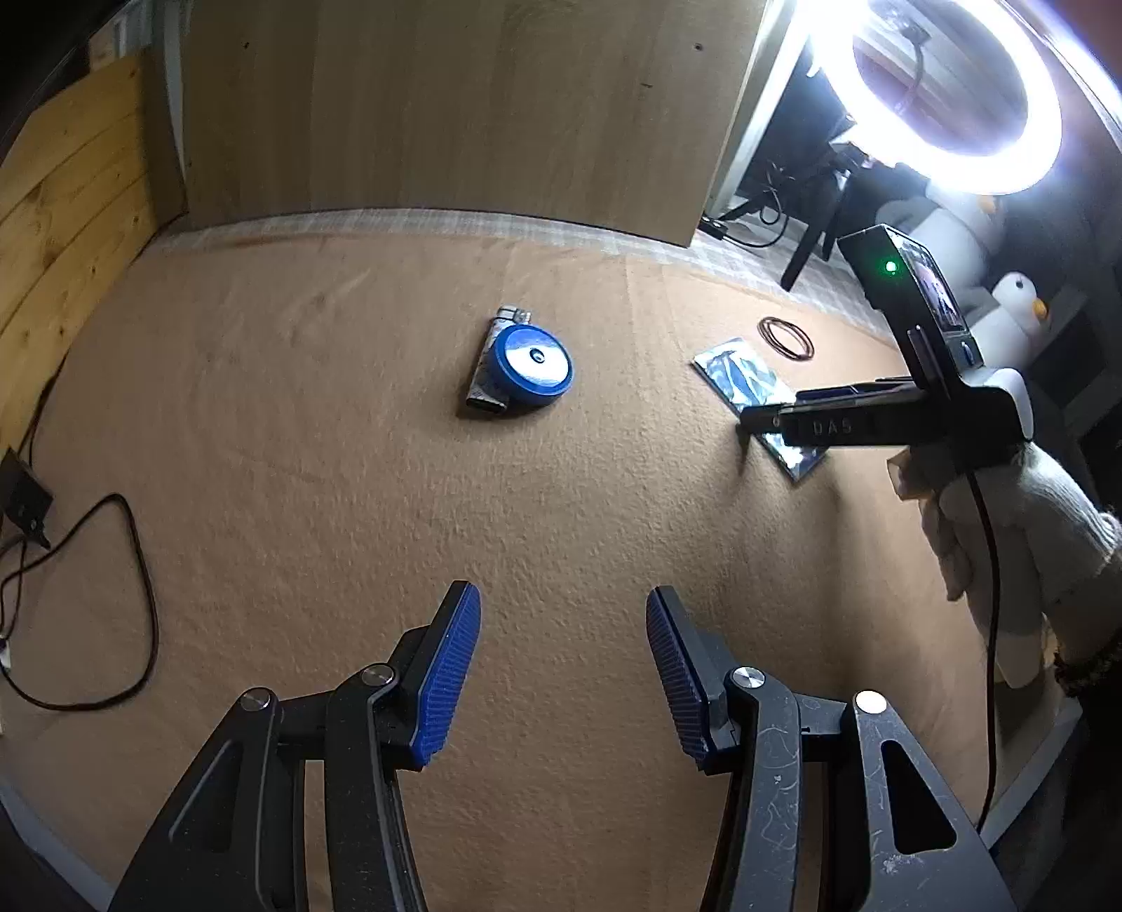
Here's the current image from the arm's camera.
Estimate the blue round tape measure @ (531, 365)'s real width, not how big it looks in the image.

roughly 4.8 centimetres

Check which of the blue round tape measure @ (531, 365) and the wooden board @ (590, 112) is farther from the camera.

the wooden board

